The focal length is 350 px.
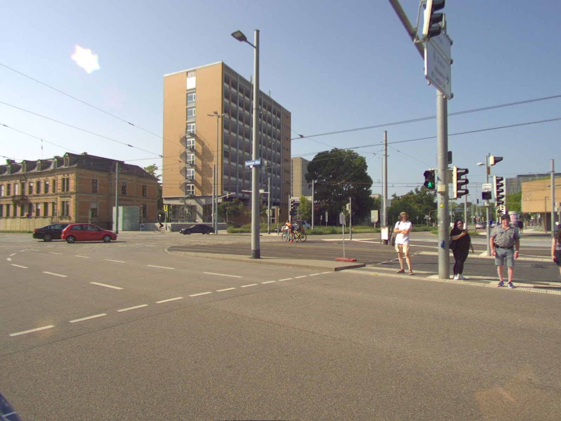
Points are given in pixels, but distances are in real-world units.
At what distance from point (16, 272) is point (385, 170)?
21.7 meters

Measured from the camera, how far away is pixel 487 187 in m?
17.1

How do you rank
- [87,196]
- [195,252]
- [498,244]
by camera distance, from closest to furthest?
[498,244] < [195,252] < [87,196]

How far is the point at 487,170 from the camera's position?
17183 millimetres

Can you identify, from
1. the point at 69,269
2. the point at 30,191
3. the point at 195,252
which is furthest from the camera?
the point at 30,191

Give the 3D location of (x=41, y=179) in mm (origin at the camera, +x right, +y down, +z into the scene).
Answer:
(-46150, -5905, 64873)

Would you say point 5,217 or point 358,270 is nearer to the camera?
point 358,270

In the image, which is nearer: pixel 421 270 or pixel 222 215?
pixel 421 270

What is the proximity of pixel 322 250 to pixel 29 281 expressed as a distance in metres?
15.2

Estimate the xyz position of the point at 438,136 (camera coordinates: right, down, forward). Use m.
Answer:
(4.35, -2.00, 10.00)

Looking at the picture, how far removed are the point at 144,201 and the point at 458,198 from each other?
73001 millimetres

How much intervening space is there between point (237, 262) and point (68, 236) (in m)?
18.3

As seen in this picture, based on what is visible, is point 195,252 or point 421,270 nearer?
point 421,270

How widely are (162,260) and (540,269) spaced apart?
13.8 metres

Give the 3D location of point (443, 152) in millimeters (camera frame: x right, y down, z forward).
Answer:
(4460, -1535, 9896)

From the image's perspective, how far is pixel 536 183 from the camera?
2174 inches

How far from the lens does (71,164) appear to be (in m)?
61.3

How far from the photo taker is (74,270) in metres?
10.3

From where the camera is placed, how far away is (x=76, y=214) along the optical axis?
59578 millimetres

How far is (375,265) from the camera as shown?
44.2 feet

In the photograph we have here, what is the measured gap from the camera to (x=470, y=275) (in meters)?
10.8

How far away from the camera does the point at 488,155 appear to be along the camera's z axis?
17.3 metres

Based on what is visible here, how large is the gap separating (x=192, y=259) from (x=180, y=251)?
223 inches
